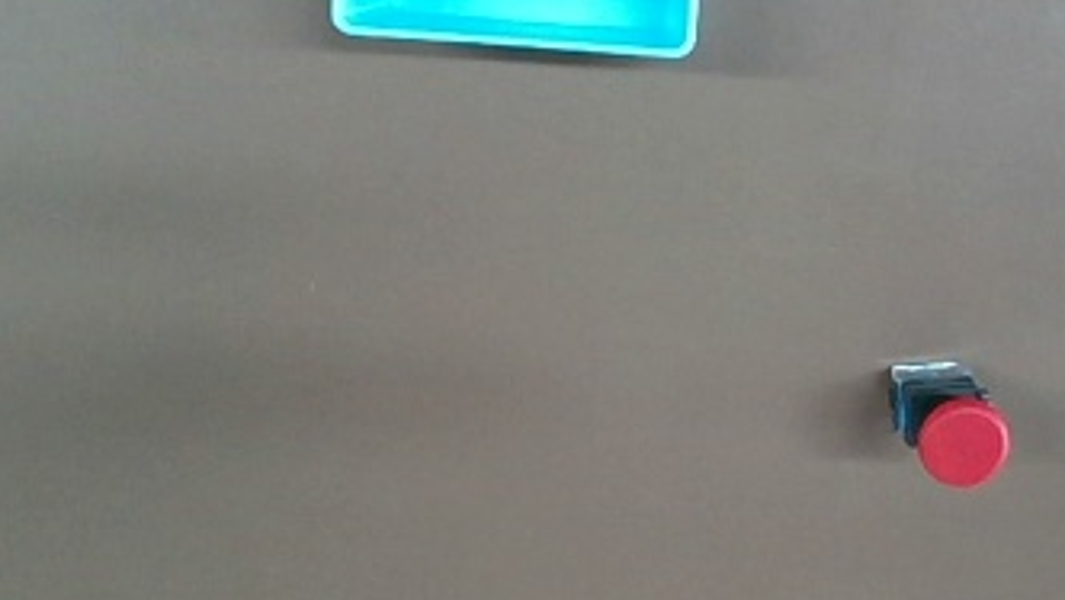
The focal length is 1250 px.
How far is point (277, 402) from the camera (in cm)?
58.2
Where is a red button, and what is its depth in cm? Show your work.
Pixel: (960, 444)
Opposite edges: (919, 442), (1008, 442)
Size in the image = 1008 − 919 = 89 px
Physical size ≈ 3.8 cm
Depth = focal length × physical size / size in the image = 1250 × 3.8 / 89 = 53.4 cm
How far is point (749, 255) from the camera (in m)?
0.583
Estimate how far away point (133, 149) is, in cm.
56.2
